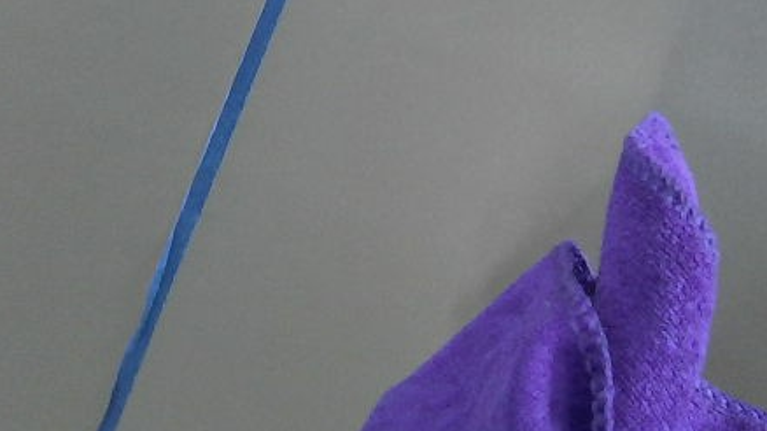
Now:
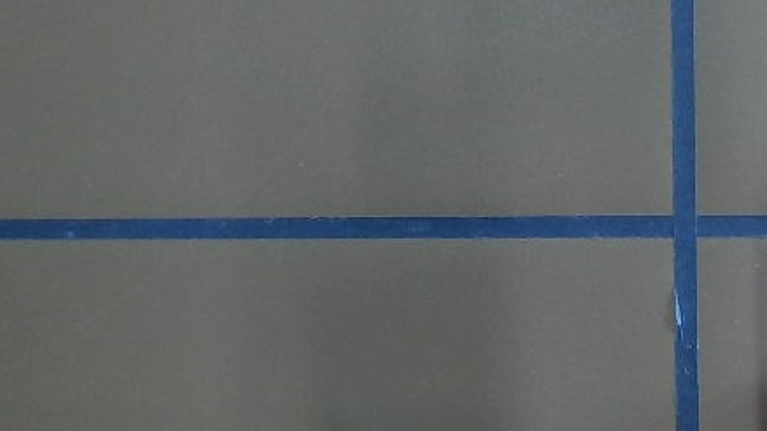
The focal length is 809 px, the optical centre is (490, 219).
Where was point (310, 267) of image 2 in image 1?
out of view
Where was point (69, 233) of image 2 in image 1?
out of view
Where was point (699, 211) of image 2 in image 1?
out of view
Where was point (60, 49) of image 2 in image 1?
out of view
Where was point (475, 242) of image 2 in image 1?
out of view
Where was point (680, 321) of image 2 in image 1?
out of view
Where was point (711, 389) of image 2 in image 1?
out of view
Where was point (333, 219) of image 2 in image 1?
out of view
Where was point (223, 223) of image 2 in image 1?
out of view
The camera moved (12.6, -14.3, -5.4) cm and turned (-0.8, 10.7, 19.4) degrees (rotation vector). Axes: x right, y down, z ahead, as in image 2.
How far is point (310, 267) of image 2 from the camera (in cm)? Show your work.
In image 1: out of view, so can't triangulate
Depth: about 37.7 cm
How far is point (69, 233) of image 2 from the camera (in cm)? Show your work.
In image 1: out of view, so can't triangulate
Depth: about 38.7 cm
